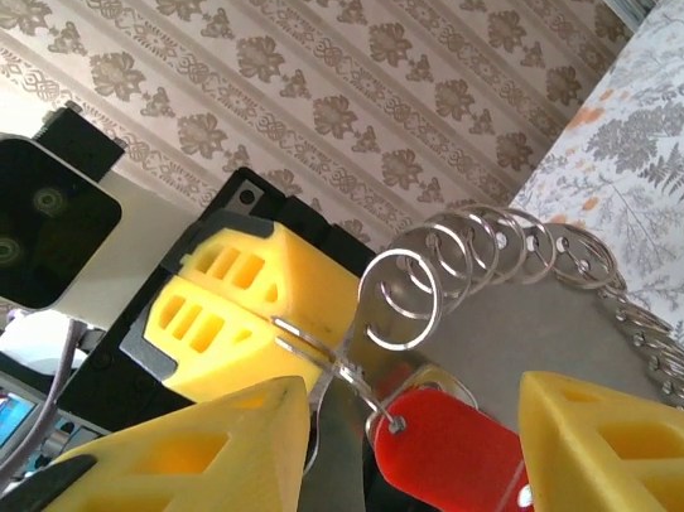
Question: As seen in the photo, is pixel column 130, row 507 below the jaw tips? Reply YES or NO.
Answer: YES

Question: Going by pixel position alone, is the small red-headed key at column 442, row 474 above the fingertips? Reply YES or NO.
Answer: NO

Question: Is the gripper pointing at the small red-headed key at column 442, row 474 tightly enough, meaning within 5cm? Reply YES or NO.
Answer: YES

